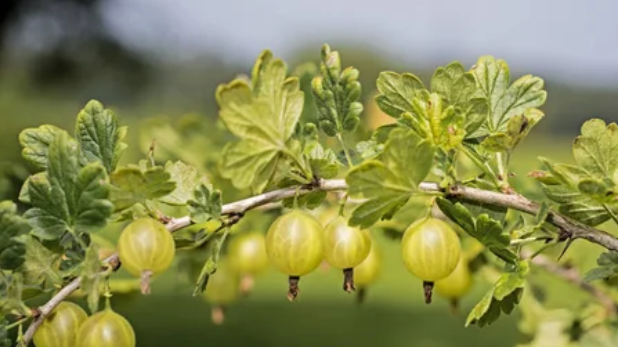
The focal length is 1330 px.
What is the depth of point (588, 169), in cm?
38.5
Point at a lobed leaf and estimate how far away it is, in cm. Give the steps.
Location: (68, 194)
Endpoints: (61, 237), (72, 138)
Size in pixels = sqrt((72 - 61)^2 + (237 - 138)^2) = 100 px
Real size: about 2.7 cm
Distance from the camera = focal length * real size / size in pixels = 1330 * 2.7 / 100 = 35.9 cm
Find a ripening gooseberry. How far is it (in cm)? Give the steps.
Location: (295, 246)
Endpoints: (293, 299), (296, 209)
Size in pixels = sqrt((296 - 293)^2 + (299 - 209)^2) = 90 px
Real size: about 2.6 cm
Distance from the camera = focal length * real size / size in pixels = 1330 * 2.6 / 90 = 38.4 cm
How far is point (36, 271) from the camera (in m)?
0.380
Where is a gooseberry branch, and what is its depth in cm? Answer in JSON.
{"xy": [338, 184], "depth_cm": 37.7}
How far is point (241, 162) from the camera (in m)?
0.365
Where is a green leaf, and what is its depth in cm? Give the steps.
Location: (259, 123)
Endpoints: (248, 188), (271, 53)
Size in pixels = sqrt((271 - 248)^2 + (188 - 53)^2) = 137 px
Real size: about 3.7 cm
Distance from the camera = focal length * real size / size in pixels = 1330 * 3.7 / 137 = 35.9 cm
